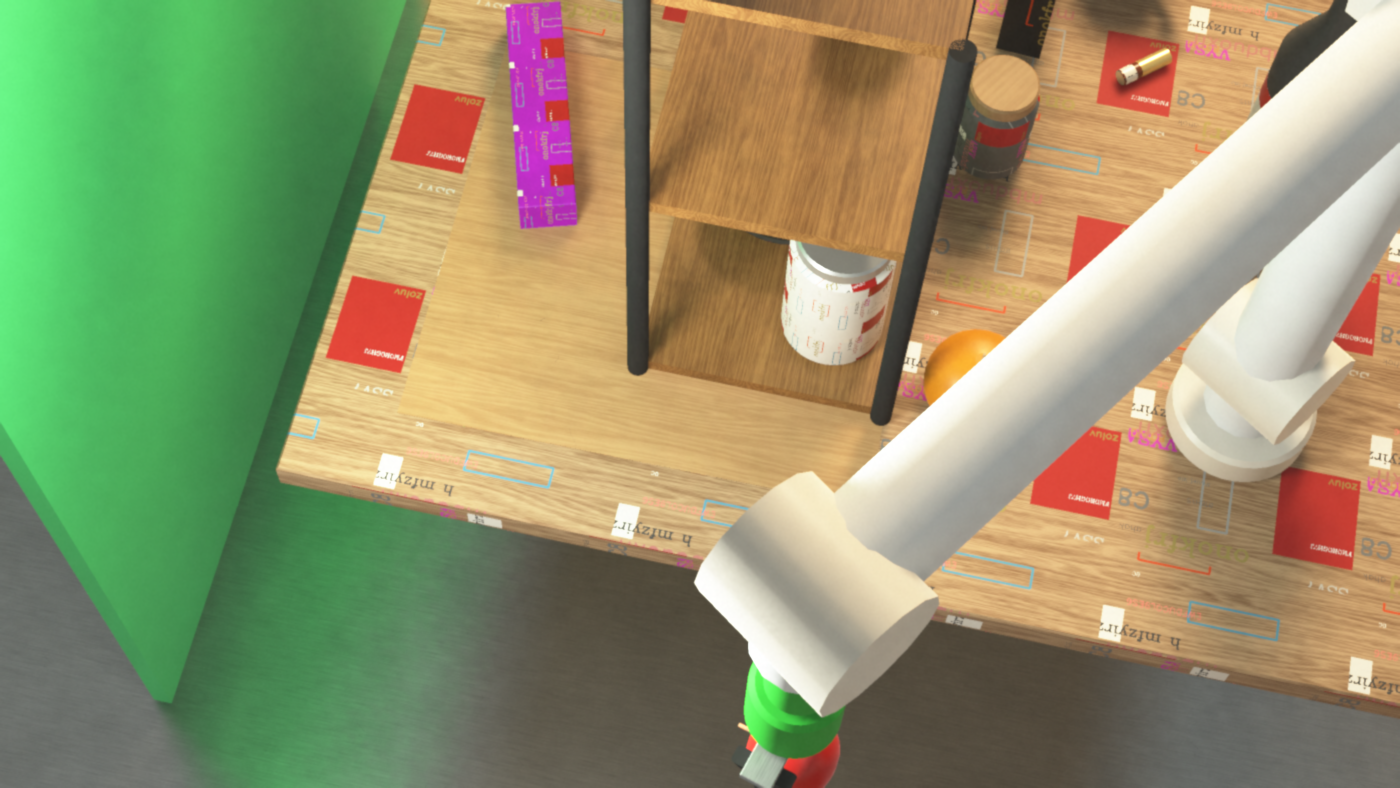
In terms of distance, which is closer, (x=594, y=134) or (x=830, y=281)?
(x=830, y=281)

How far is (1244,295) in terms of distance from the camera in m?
1.701

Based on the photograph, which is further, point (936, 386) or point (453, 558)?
point (453, 558)

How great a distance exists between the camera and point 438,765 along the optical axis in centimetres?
242.0

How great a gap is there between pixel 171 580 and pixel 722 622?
0.600m

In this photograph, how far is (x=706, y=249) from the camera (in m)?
1.860

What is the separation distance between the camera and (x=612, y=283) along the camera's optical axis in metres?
1.859

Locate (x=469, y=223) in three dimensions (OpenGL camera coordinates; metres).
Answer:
(-0.193, 0.143, -1.880)

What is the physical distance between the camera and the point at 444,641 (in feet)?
8.141

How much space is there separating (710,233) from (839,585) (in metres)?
0.764

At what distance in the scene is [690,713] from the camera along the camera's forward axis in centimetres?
245.2

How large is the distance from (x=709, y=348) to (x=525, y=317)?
0.155 metres

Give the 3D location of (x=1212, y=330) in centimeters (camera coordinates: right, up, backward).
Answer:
(38.8, 4.8, -170.0)

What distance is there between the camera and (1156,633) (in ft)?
5.699

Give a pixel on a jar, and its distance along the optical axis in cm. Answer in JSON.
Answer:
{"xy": [998, 117], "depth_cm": 182.3}

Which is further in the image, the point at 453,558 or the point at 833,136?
the point at 453,558

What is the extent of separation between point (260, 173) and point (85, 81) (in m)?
0.546

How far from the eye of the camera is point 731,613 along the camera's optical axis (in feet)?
3.846
